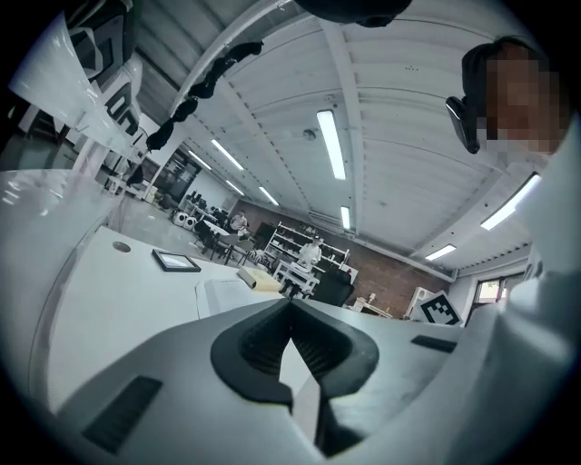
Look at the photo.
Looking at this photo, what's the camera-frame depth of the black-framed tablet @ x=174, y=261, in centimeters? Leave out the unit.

38.5

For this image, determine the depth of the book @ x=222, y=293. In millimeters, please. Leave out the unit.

417

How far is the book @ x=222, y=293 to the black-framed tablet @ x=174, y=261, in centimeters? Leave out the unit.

20.1

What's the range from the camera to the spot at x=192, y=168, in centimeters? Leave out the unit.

404.0

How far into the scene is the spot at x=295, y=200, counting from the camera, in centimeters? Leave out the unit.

496.6

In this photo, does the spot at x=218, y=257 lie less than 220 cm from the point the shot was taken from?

No

